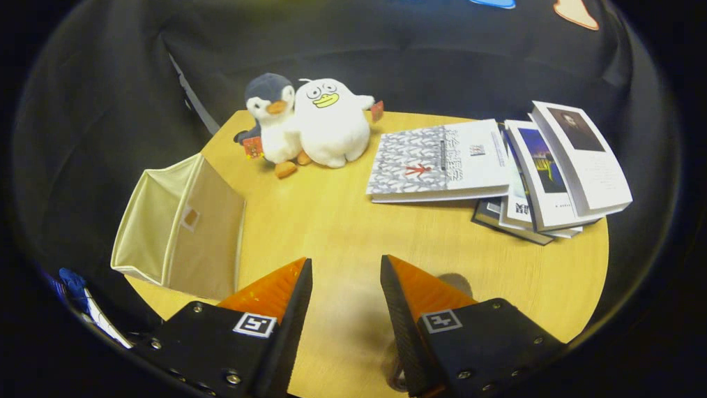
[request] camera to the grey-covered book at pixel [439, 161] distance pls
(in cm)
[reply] around 36.5 cm
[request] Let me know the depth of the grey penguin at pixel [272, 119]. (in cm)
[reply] around 42.8 cm
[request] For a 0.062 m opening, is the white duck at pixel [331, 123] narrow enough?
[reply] no
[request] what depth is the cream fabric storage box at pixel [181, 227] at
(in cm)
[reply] around 26.2 cm
